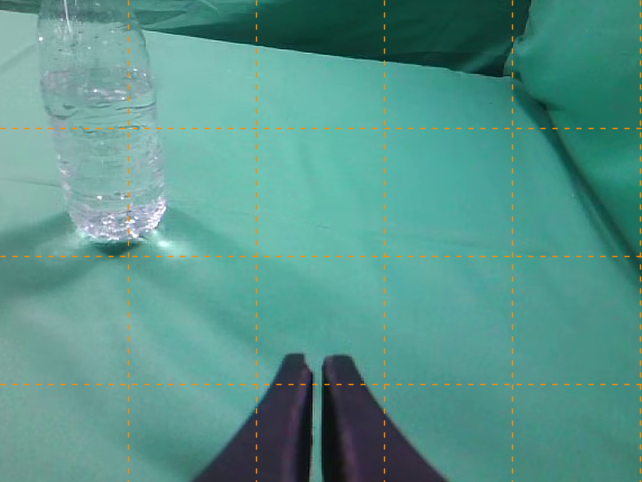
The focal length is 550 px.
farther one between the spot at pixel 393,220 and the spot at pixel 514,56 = the spot at pixel 514,56
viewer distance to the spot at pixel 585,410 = 291 millimetres
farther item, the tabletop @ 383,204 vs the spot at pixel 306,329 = the tabletop @ 383,204
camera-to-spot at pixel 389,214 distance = 412 millimetres
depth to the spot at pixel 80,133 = 296 millimetres
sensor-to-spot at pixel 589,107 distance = 460 millimetres
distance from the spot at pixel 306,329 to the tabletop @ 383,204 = 144 millimetres
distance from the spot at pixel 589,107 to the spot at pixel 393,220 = 203 millimetres
